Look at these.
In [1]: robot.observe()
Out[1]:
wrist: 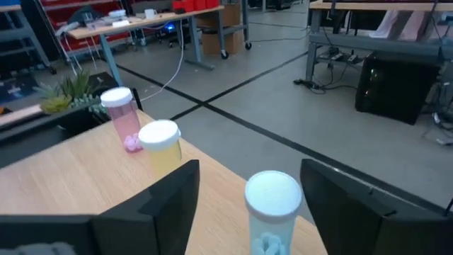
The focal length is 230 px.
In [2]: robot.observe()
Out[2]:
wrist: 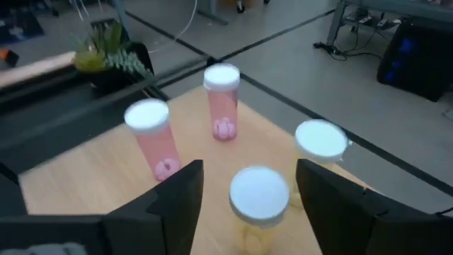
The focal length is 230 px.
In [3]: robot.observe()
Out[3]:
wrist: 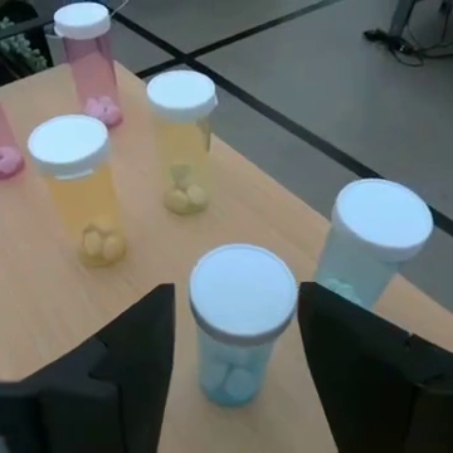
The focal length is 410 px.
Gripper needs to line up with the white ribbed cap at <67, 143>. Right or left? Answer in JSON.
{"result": "left"}
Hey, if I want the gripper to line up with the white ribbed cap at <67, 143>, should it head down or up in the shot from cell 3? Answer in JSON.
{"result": "up"}
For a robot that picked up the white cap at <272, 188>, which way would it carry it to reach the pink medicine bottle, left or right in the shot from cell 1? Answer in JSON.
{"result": "left"}
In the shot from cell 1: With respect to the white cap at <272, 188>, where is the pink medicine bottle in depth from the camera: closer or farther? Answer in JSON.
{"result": "farther"}
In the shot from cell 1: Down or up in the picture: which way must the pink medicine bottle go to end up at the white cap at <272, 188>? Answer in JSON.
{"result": "down"}
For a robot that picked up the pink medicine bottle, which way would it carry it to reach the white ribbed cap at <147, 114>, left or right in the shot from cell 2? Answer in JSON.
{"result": "left"}
